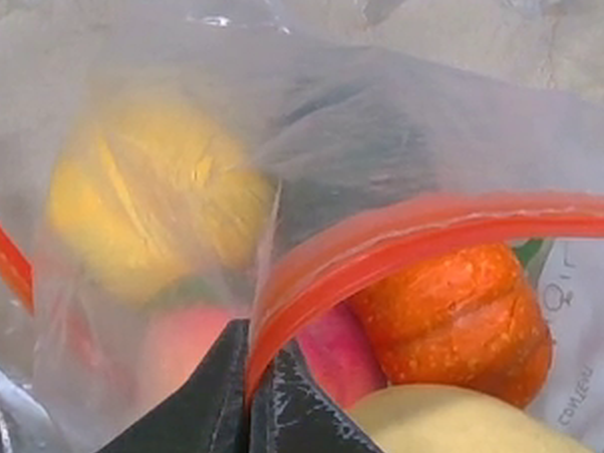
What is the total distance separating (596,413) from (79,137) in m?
0.223

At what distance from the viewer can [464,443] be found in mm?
174

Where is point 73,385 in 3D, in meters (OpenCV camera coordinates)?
(-0.082, 0.057, 0.280)

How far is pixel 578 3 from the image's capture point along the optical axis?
1.339ft

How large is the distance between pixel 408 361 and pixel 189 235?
9.2 centimetres

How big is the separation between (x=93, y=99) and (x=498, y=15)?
0.207m

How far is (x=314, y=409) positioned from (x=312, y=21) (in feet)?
0.988

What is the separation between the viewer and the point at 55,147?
0.338 metres

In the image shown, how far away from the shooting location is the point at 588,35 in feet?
1.331

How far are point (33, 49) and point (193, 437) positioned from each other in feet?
0.965

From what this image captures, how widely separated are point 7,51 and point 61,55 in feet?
0.076

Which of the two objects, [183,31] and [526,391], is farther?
[183,31]

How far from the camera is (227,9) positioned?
364 millimetres

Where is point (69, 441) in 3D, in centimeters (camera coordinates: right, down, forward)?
(-8.3, 7.6, 27.8)

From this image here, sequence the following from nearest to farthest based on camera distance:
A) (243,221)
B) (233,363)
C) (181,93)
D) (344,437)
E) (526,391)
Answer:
(344,437) < (233,363) < (526,391) < (243,221) < (181,93)

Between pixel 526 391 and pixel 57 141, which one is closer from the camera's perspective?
pixel 526 391

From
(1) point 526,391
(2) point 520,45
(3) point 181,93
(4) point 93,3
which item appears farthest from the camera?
(2) point 520,45

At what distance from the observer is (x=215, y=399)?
0.101 meters

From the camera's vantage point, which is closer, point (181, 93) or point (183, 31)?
point (181, 93)

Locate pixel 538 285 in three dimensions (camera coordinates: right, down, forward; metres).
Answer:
(0.069, 0.017, 0.229)

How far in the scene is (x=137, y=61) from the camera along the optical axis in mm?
347

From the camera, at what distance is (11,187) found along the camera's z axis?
0.331 m

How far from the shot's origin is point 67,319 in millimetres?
283
